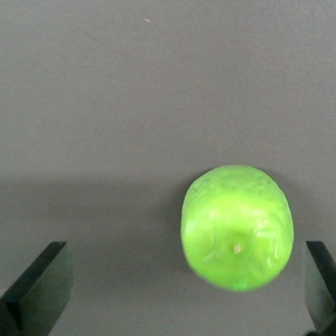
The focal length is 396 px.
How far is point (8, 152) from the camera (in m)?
0.30
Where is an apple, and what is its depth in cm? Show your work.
Position in the image: (238, 228)
Edge pixels: (237, 165), (237, 290)
Apparent size = 290 - 165 = 125 px
True size ≈ 7.5 cm
Distance = focal length * true size / apparent size = 396 * 7.5 / 125 = 23.8 cm
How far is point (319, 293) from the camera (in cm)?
12.5
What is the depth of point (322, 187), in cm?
29.0
